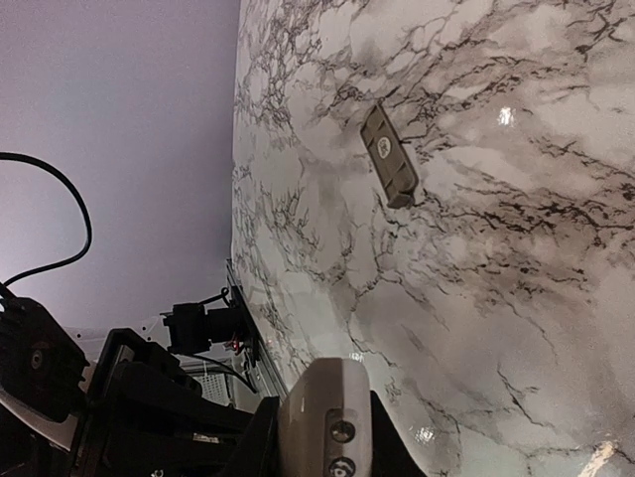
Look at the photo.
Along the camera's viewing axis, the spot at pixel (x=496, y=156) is 4.3 inches out.
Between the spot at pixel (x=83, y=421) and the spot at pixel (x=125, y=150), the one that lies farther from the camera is the spot at pixel (x=125, y=150).
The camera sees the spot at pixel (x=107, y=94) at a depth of 23.3 inches.
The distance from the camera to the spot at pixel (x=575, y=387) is 3.1 inches.
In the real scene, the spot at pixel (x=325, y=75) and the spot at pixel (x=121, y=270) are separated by 26.2 inches, point to point.
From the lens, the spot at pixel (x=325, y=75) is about 9.3 inches away.
